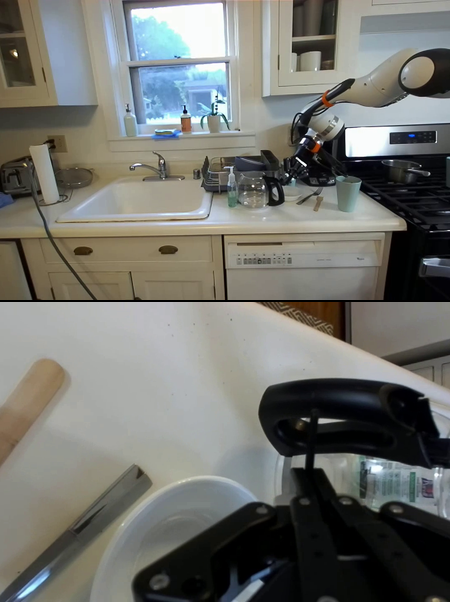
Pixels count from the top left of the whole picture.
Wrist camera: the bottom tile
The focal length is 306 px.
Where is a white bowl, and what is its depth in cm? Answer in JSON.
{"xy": [163, 531], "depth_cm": 21.2}
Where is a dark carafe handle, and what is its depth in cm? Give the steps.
Pixel: (342, 400)
Opposite edges: (258, 412), (436, 427)
Size in the image = √((436 - 258)² + (427 - 412)²) = 179 px
Actual size ≈ 11.9 cm
Depth = focal length × actual size / size in the image = 306 × 11.9 / 179 = 20.3 cm
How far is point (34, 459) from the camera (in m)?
0.167
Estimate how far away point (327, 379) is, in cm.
20.3
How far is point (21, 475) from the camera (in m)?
0.163
